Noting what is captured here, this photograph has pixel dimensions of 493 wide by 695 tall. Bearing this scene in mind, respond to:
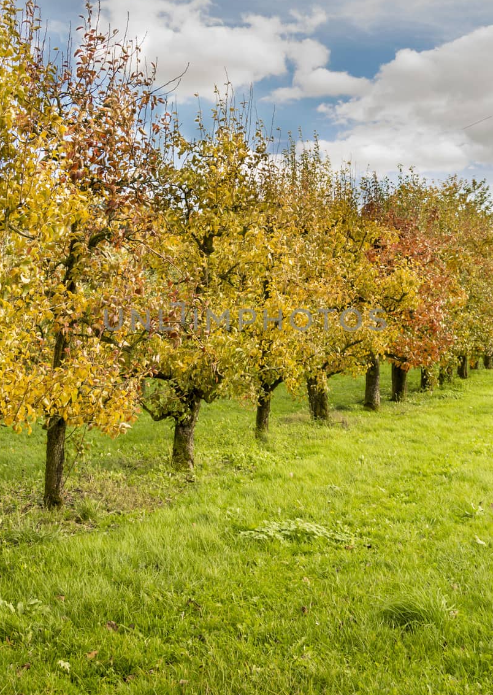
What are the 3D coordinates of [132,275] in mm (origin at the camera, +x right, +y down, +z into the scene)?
(-1997, -1282, 9758)

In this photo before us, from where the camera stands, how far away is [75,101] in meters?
10.7

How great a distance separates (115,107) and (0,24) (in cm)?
247

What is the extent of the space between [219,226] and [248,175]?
1.97 meters

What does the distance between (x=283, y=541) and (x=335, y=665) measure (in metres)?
3.48

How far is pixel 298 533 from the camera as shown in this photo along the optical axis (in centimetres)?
988

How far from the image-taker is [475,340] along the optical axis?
99.1ft

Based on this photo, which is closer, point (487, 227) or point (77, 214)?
point (77, 214)

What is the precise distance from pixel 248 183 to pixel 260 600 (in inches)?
490

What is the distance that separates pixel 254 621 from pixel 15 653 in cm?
276

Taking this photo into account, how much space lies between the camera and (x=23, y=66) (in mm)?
7252

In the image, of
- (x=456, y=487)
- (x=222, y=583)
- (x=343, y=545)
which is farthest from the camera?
(x=456, y=487)

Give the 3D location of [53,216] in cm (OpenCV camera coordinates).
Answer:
(-292, -199, 837)

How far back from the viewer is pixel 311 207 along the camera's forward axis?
21.6 m

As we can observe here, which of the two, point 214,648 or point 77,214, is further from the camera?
point 77,214

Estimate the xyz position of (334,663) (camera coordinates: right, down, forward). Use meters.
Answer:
(0.94, 3.34, 6.15)

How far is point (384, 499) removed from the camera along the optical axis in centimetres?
1206

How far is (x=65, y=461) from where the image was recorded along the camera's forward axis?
15686 mm

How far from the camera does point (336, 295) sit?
68.7 ft

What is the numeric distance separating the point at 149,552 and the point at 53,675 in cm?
311

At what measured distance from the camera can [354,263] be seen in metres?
22.8

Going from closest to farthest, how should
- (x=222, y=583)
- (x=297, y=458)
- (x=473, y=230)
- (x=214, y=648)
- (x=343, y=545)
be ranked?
(x=214, y=648), (x=222, y=583), (x=343, y=545), (x=297, y=458), (x=473, y=230)
